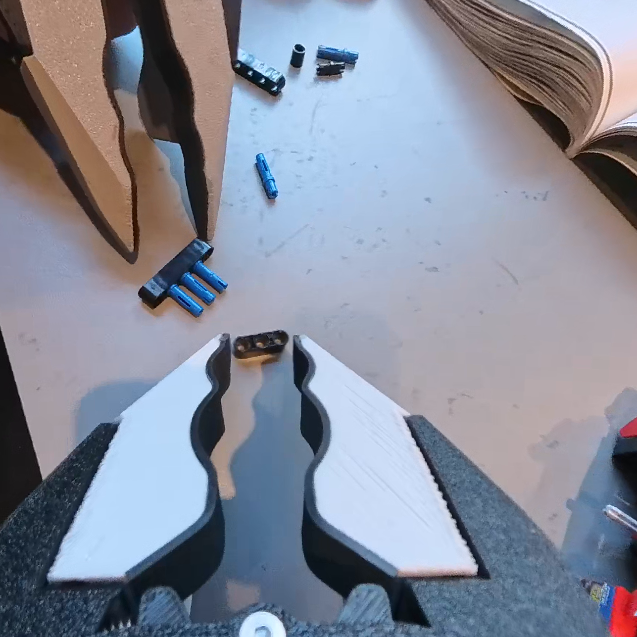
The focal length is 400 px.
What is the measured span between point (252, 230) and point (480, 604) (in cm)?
17.1

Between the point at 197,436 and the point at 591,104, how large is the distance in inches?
11.00

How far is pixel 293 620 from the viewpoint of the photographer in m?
0.122

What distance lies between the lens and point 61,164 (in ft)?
0.603

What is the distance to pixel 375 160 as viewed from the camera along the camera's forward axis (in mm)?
236

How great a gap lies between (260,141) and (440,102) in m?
0.117

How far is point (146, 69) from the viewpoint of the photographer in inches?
7.38

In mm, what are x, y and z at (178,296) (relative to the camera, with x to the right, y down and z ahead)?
(-60, -8, 164)

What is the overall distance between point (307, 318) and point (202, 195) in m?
0.068

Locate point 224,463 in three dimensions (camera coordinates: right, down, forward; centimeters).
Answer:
(-3.6, 5.6, 14.3)

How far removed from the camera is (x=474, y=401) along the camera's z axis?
0.608 feet

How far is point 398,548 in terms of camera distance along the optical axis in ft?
0.210

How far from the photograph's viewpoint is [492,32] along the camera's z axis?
286 mm

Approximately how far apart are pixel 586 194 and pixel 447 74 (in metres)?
0.109

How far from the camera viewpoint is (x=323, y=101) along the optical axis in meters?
0.246

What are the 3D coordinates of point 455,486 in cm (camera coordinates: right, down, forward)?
(2.6, 3.4, 7.8)

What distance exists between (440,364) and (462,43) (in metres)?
0.225

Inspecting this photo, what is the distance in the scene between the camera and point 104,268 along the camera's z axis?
0.167 m
